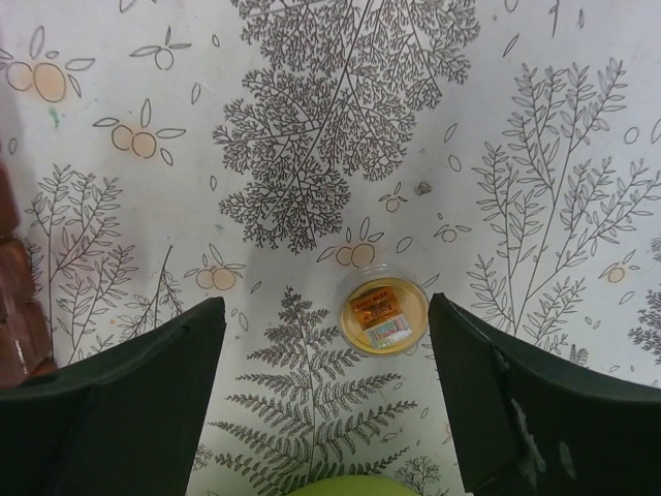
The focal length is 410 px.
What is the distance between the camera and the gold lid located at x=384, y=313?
0.166 m
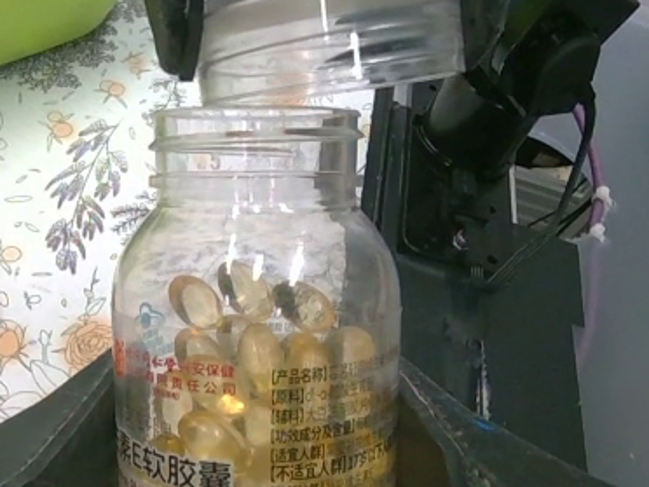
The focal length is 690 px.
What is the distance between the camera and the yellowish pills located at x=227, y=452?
0.097 m
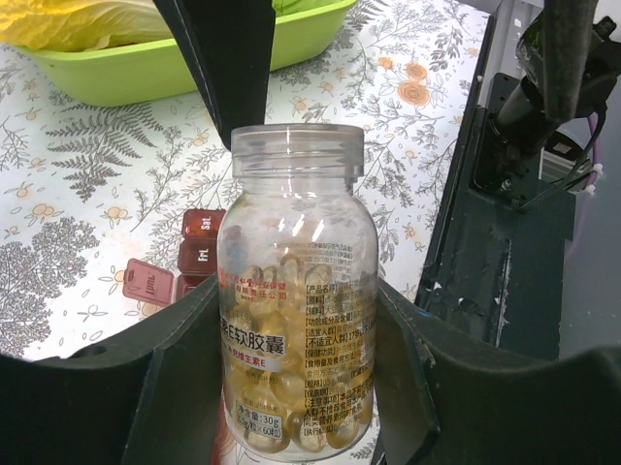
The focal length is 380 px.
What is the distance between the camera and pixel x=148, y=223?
0.327 m
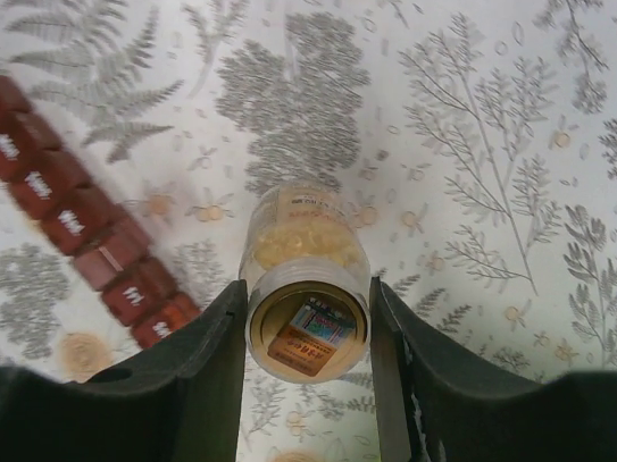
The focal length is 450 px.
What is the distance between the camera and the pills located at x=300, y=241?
0.154 m
